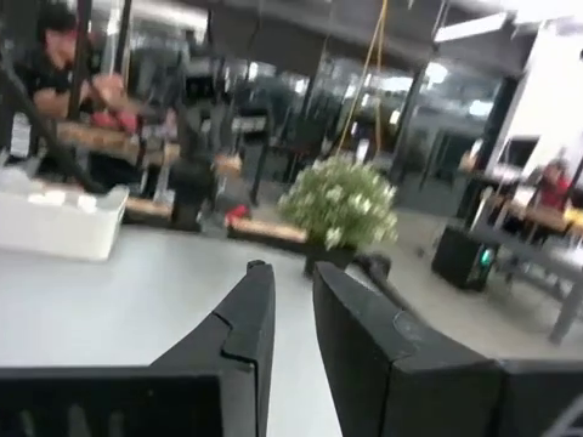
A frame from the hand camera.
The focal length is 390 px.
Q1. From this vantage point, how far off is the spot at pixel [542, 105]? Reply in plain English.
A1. Close to 4.43m.

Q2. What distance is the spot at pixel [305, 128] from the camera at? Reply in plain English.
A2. Estimated at 4.19m.

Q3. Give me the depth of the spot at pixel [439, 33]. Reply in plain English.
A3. It's about 4.45m away.

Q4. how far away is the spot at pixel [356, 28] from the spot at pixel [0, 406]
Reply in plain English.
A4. It comes to 4.58m.

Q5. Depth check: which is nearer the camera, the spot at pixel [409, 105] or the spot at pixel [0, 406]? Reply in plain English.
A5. The spot at pixel [0, 406] sits closer.

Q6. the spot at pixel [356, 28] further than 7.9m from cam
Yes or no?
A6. No

